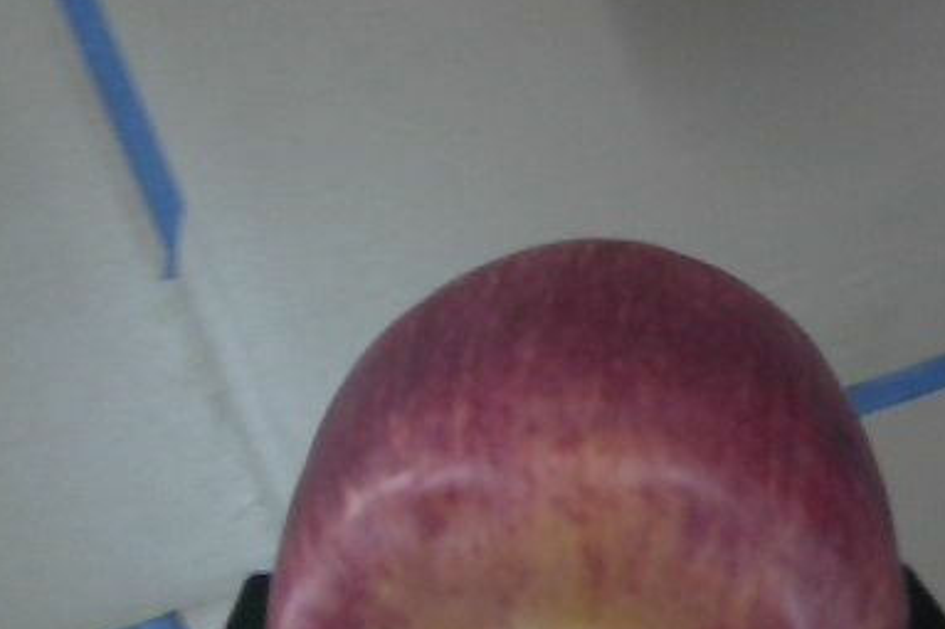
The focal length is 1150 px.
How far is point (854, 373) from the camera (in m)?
0.316
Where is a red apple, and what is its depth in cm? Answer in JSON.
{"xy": [590, 514], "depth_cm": 11.1}
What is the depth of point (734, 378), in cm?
12.2
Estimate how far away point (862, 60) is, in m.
0.295
